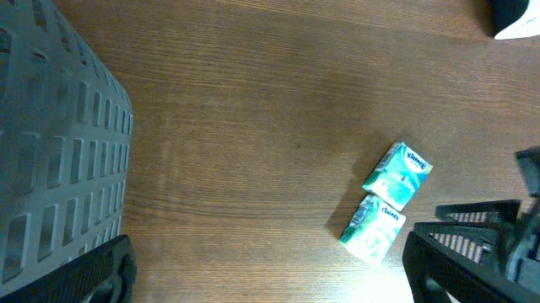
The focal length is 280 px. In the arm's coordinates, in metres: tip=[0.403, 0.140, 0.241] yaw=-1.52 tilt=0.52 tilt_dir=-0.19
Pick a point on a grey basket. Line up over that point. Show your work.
Grey basket: at (51, 151)
Spot straight below the gripper: (242, 187)
Offset right in the picture ≈ -0.105 m
Offset up in the picture ≈ 0.034 m
Picture right, in the arm's axes = (cos(yaw), sin(yaw)) = (cos(-1.52), sin(-1.52)) = (0.051, -0.999)
Picture up, in the arm's axes = (-sin(yaw), cos(yaw)) = (0.999, 0.051)
Move = offset right × picture right + offset up × picture up = -0.105 × (0.051, -0.999) + 0.034 × (0.999, 0.051) = (0.029, 0.107) m
Goal = tip + move = (0.403, 0.140) + (0.029, 0.107) = (0.432, 0.247) m
Length of the move = √(0.029² + 0.107²) = 0.111 m
Lined up to begin with (within 0.02 m)? 0.111 ≥ 0.02, so no
